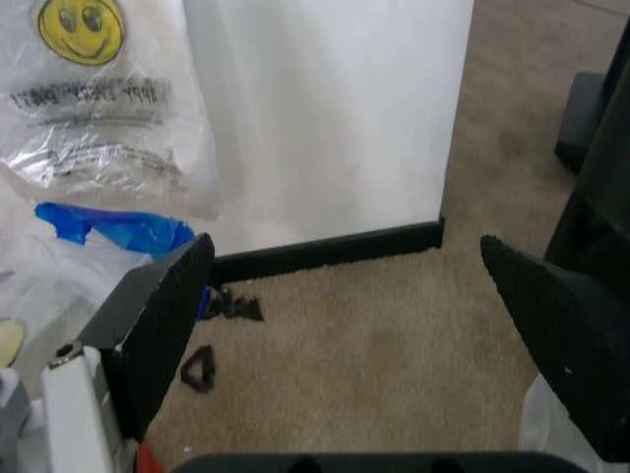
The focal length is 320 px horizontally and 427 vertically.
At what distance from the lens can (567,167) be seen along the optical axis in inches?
32.17

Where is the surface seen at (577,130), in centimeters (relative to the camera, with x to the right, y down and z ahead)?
(66.7, -20.6, 79.5)

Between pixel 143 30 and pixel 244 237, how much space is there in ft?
0.99

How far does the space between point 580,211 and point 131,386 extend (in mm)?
609

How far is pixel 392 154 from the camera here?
0.55 m

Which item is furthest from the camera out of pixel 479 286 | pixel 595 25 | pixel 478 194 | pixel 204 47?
pixel 595 25

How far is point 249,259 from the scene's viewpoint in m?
0.61

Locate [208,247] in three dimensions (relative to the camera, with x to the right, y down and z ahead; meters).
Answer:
(-0.038, 0.002, 0.116)

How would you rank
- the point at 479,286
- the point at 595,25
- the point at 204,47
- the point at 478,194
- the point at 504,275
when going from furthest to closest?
1. the point at 595,25
2. the point at 478,194
3. the point at 479,286
4. the point at 204,47
5. the point at 504,275

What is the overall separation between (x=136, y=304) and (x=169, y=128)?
1.154ft

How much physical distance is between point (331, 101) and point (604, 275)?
1.371 feet

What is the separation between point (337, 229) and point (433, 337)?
0.22 meters

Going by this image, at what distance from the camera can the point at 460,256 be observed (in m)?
0.64

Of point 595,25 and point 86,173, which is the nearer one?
point 86,173

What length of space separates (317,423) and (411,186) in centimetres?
34.7

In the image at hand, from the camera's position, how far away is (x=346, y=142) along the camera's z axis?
53.0cm

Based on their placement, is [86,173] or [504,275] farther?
[86,173]

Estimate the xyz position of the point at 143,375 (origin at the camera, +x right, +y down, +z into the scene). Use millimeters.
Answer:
(-40, 24, 76)

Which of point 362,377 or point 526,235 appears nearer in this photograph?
point 362,377

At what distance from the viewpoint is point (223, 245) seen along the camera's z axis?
1.955 feet

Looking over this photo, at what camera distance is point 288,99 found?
48.6 cm

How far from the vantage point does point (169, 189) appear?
425 mm

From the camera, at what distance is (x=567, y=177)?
0.79 metres
